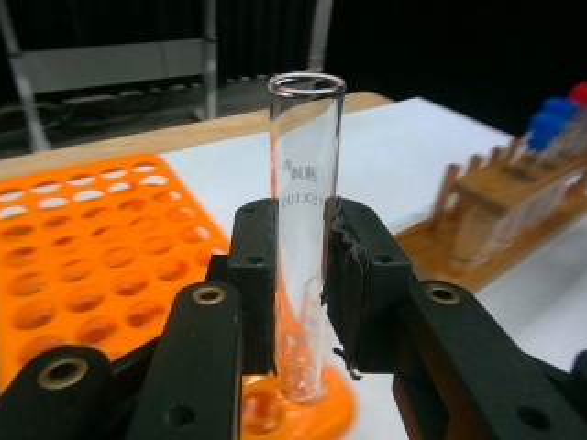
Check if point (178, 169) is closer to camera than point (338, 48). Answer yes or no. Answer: Yes.
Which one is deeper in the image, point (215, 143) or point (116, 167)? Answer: Point (215, 143).
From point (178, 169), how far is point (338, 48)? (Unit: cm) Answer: Around 130.1 cm.
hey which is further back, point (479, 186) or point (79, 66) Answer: Point (79, 66).
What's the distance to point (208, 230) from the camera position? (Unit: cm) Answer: Around 24.2 cm.
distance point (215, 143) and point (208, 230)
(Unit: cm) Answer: Around 21.6 cm.
